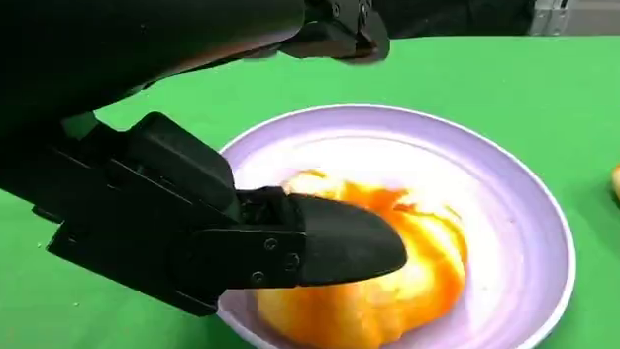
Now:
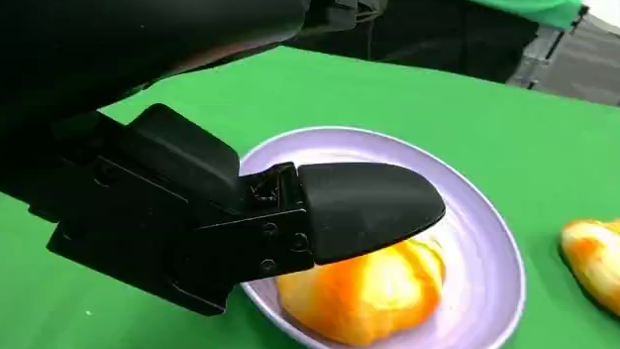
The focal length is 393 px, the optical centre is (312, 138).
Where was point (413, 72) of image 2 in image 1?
[412, 44]
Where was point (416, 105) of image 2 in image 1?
[418, 74]
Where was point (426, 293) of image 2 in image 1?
[443, 276]
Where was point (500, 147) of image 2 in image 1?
[521, 99]
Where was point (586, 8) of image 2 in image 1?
out of view
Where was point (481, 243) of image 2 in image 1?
[512, 205]
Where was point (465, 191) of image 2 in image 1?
[483, 150]
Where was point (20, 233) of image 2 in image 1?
out of view
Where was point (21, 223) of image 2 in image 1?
out of view
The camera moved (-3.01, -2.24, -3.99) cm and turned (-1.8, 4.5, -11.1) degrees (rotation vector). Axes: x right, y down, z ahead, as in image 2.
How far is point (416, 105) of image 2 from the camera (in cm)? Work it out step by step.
Match in image 1: (418, 74)
Lens distortion: small
Without the rotation = (418, 74) rotated by (1.8, -4.5, 11.1) degrees = (397, 81)
Shift in y = 81 - 105 = -24 px
Pixels from centre = 81 - 138 = -57 px
Depth = (focal length * move down - pixels from centre * move ahead) / shift = (393 * (-2.24) - (-57) * (-3.99)) / (-24) = (-880.32 - 227.43) / (-24) = -1107.75 / (-24) = 46.2 cm
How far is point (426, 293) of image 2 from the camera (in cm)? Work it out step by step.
Match in image 1: (443, 276)
Lens distortion: small
Without the rotation = (443, 276) rotated by (1.8, -4.5, 11.1) degrees = (382, 279)
Shift in x = 382 - 426 = -44 px
Pixels from centre = 382 - 312 = 70 px
Depth = (focal length * move right - pixels from centre * move ahead) / shift = (393 * (-3.01) - 70 * (-3.99)) / (-44) = (-1182.93 - (-279.3)) / (-44) = -903.63 / (-44) = 20.5 cm
